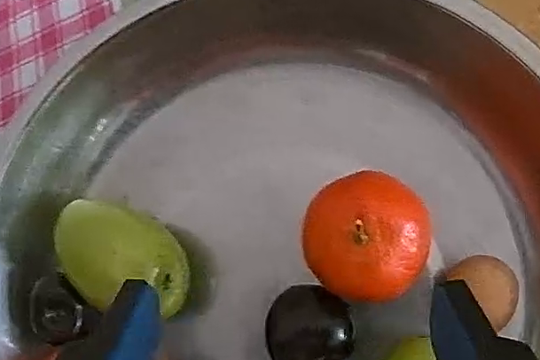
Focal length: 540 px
Could you tell me whether the tangerine located at column 364, row 228 would fit into a gap 70 mm wide? Reply YES or NO.
YES
Which of the metal bowl or the tangerine located at column 364, row 228 is the shorter distance from the camera?
The tangerine, I think.
Tell me how far into the scene the small brown round fruit located at column 488, row 276 sits, measured from the camera. A rough figure will do.
The depth is 155 mm.
